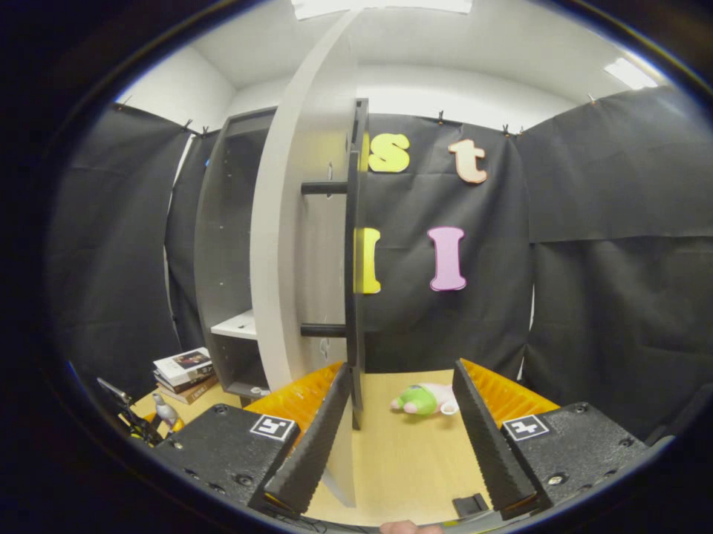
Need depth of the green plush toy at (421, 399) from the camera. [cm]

49.5

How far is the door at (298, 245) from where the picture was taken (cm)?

13.1

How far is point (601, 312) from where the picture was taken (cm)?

48.1

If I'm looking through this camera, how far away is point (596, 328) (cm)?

48.8

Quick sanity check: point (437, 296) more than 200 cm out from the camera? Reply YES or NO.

NO

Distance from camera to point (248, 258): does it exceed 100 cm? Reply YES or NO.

NO

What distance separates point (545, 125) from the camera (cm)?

64.7

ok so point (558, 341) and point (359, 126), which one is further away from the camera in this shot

point (558, 341)

